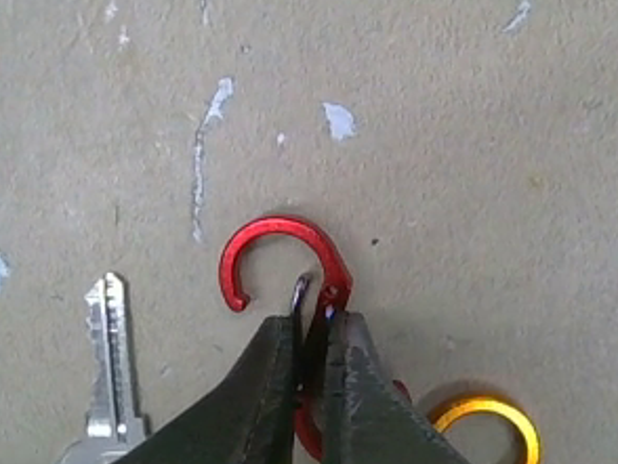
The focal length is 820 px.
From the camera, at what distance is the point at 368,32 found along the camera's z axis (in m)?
0.14

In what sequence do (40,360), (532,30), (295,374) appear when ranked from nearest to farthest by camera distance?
(295,374)
(532,30)
(40,360)

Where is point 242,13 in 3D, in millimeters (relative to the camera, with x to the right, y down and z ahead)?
(-12, -39, 146)

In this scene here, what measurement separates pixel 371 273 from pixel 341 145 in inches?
0.96

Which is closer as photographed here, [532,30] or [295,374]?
[295,374]

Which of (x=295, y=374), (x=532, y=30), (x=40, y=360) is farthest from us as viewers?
(x=40, y=360)

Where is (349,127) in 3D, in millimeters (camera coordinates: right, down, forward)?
(8, -19, 148)

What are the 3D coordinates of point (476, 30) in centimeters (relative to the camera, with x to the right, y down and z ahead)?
(3.0, -3.6, 14.2)

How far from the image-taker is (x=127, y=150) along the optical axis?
0.500ft

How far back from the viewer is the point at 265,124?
14.9cm

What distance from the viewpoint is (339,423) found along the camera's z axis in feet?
0.31

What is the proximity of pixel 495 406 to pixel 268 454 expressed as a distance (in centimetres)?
7.6

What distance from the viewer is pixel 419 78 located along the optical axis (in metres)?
0.14

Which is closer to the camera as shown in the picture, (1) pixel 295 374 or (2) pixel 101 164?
(1) pixel 295 374

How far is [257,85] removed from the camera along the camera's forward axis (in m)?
0.15

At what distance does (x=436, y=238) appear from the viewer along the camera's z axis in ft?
0.49

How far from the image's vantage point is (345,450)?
85mm

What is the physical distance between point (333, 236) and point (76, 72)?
0.182 ft

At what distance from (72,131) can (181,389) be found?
0.174 feet

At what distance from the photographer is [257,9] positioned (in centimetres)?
14.5

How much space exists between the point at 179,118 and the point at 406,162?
42 millimetres

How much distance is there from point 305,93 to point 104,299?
55mm
